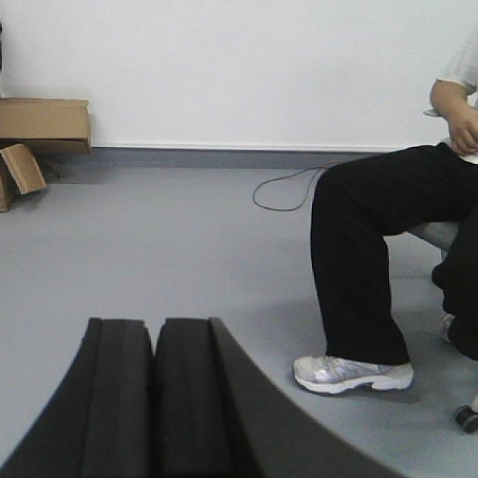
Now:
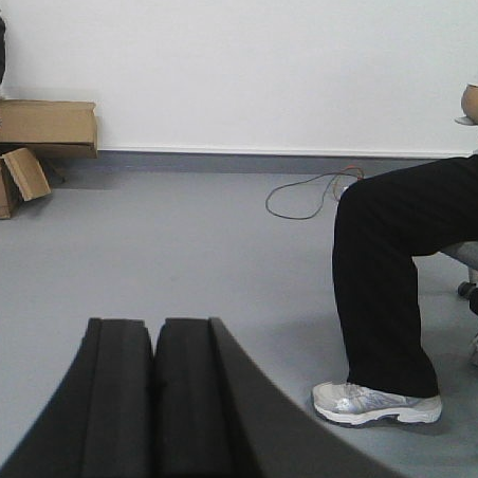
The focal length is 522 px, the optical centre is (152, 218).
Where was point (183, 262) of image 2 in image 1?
[173, 251]
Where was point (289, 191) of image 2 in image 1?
[275, 185]
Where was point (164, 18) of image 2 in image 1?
[154, 19]
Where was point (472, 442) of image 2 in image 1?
[440, 409]
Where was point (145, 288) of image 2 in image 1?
[137, 274]
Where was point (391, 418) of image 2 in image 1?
[366, 386]
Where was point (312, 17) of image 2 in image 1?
[296, 18]
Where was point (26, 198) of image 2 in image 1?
[23, 192]
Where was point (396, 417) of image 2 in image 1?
[370, 385]
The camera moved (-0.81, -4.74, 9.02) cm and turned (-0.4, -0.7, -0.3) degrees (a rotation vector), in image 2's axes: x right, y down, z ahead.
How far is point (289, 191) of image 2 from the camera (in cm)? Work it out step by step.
Match in image 1: (275, 185)
Lens distortion: small
With the camera's turn undone = (275, 185) rotated by (0.4, 0.7, 0.3) degrees = (282, 182)
Parallax in y = 182 - 191 = -9 px, too small to triangulate
Estimated depth ≈ 242.1 cm
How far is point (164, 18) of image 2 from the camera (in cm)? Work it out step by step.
Match in image 1: (154, 19)
Lens distortion: small
With the camera's turn undone = (154, 19) rotated by (0.4, 0.7, 0.3) degrees = (161, 15)
Parallax in x = 161 - 164 = -3 px, too small to triangulate
Estimated depth ≈ 226.3 cm
